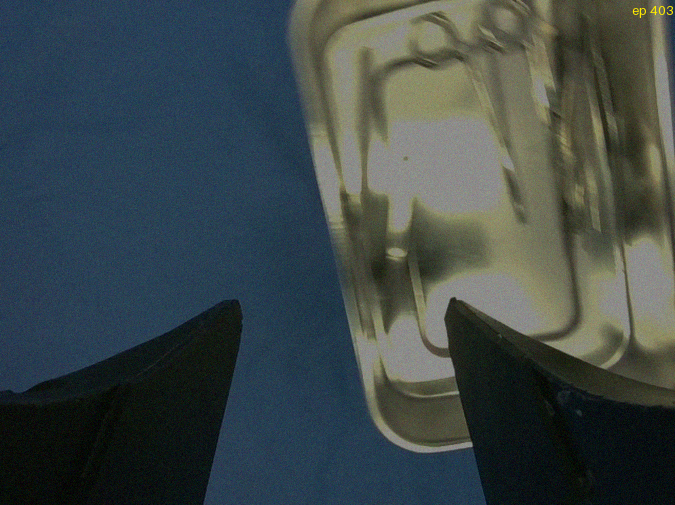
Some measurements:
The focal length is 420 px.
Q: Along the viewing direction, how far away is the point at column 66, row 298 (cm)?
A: From the lens, the point at column 66, row 298 is about 26.7 cm away.
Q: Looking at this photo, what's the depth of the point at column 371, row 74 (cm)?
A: The point at column 371, row 74 has a depth from the camera of 22.9 cm.
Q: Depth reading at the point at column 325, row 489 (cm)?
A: The point at column 325, row 489 is at a depth of 26.9 cm.
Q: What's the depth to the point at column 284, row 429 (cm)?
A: In camera coordinates, the point at column 284, row 429 has a depth of 26.6 cm.
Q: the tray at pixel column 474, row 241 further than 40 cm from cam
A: nope
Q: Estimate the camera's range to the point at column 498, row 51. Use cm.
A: From the lens, the point at column 498, row 51 is about 22.2 cm away.
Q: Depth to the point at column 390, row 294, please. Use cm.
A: Relative to the camera, the point at column 390, row 294 sits at a depth of 24.7 cm.
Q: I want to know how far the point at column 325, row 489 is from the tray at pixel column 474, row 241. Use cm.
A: From the point at column 325, row 489 to the tray at pixel column 474, row 241 it is 18.6 cm.
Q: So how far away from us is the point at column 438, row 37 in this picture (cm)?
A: The z-distance from the camera to the point at column 438, row 37 is 22.4 cm.
